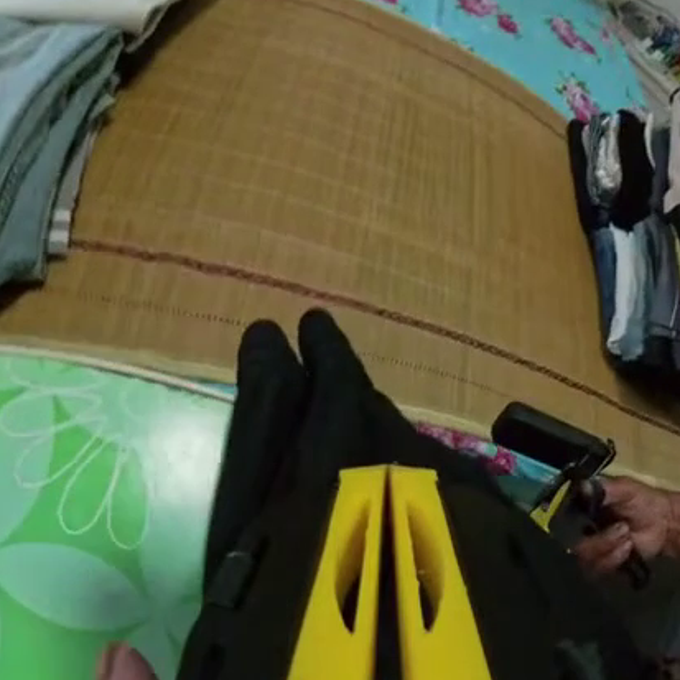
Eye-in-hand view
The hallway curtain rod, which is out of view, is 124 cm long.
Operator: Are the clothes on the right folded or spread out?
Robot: Folded and stacked
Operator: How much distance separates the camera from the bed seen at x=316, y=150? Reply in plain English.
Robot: That's 0.814 m.
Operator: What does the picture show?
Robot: A black and yellow gripper is held over a woven mat with piles of folded clothes on either side, next to a shiny green surface with a floral pattern.
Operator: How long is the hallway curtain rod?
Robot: The hallway curtain rod is 124 cm long.
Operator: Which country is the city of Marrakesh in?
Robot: Morocco
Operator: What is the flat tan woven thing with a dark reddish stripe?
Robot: It is a woven mat.
